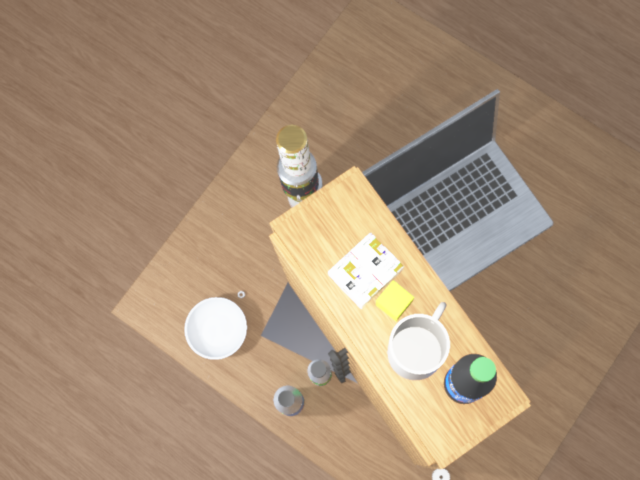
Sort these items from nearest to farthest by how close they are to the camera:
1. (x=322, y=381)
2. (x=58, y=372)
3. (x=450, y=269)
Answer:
(x=322, y=381)
(x=450, y=269)
(x=58, y=372)

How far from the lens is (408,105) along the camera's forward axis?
1.915 meters

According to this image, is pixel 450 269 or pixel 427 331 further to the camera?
pixel 450 269

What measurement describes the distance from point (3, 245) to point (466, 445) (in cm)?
177.2

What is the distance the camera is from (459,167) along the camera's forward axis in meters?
1.865

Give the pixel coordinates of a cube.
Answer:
(394, 301)

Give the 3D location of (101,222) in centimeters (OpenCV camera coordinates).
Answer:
(-64.3, -5.2, 265.0)

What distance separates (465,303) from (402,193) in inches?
10.08

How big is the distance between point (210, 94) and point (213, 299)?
3.590 feet

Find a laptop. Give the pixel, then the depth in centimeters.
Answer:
(460,195), 185.0 centimeters

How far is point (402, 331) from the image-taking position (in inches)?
53.87

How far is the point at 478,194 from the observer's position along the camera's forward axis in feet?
6.065

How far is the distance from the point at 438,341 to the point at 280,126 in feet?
2.409

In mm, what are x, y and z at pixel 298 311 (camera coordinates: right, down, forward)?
(-43, 145, 1821)

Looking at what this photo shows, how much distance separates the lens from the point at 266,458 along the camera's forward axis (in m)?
2.469

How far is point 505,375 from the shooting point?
1350 mm

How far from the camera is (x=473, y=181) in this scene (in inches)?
73.10

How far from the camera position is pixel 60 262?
8.620 feet

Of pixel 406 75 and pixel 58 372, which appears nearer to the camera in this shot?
pixel 406 75
